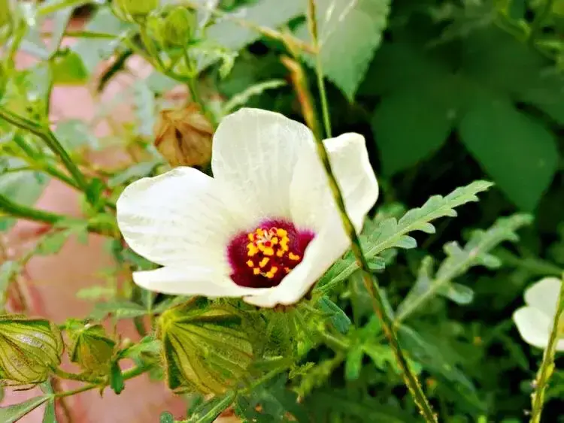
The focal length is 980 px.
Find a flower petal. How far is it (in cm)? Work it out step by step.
Pixel: (324, 213)
Opposite edges: (285, 303), (357, 134)
Apparent size = sqrt((357 - 285)^2 + (303 - 134)^2) = 184 px
Real size: about 3.4 cm
Distance = focal length * real size / apparent size = 980 * 3.4 / 184 = 18.1 cm
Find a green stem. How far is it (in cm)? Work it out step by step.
Pixel: (94, 385)
Opposite edges: (55, 396), (152, 366)
Apparent size = sqrt((152 - 55)^2 + (396 - 366)^2) = 102 px
Real size: about 2.3 cm
Distance = focal length * real size / apparent size = 980 * 2.3 / 102 = 22.1 cm
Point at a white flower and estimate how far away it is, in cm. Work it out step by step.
Pixel: (248, 212)
Opposite edges: (135, 250), (372, 171)
Apparent size = sqrt((372 - 135)^2 + (250 - 171)^2) = 250 px
Real size: about 5.1 cm
Distance = focal length * real size / apparent size = 980 * 5.1 / 250 = 20.0 cm
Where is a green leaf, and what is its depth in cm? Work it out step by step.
Pixel: (405, 225)
Opposite edges: (318, 284), (488, 182)
Apparent size = sqrt((488 - 318)^2 + (284 - 182)^2) = 198 px
Real size: about 4.1 cm
Distance = focal length * real size / apparent size = 980 * 4.1 / 198 = 20.3 cm
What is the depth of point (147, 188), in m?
0.199
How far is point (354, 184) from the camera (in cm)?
18.2
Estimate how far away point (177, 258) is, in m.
0.191
